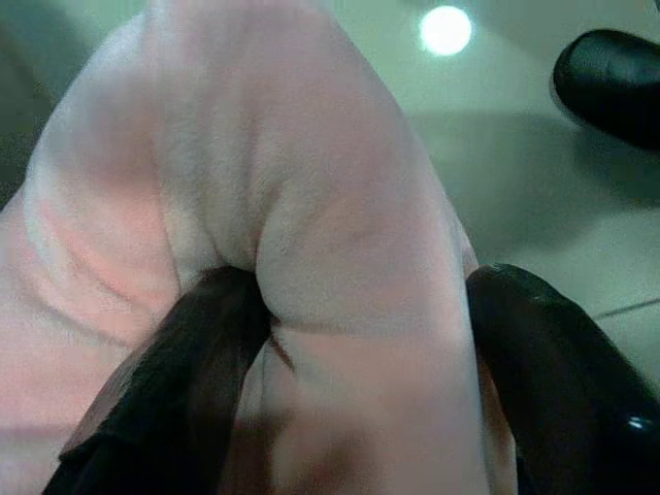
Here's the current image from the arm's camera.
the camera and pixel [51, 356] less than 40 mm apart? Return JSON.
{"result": false}
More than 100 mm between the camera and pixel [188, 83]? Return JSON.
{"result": false}
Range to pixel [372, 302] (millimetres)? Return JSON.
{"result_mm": 78}
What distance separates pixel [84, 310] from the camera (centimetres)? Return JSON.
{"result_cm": 8.7}
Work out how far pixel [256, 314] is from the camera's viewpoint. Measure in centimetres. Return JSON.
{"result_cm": 8.8}
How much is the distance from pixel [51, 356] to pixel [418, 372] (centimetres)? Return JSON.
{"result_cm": 7.4}
